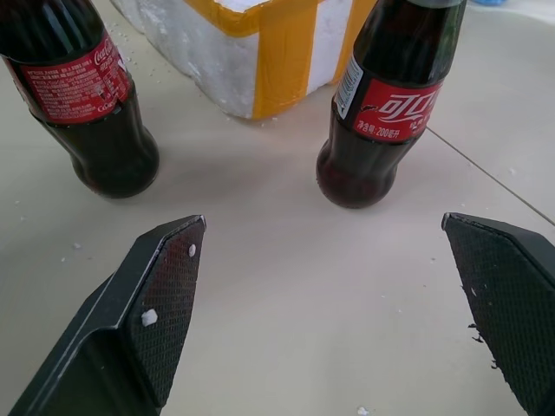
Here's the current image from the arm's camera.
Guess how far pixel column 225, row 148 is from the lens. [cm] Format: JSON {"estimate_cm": 27.1}
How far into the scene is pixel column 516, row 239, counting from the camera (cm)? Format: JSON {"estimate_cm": 7.3}
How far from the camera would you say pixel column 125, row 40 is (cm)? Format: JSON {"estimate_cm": 33.0}
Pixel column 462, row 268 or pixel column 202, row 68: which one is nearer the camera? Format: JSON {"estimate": "pixel column 462, row 268"}
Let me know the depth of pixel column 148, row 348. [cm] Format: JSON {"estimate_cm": 6.4}
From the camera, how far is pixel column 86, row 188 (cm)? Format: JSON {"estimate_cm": 24.2}
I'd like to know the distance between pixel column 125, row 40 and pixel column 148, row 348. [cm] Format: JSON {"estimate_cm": 34.8}
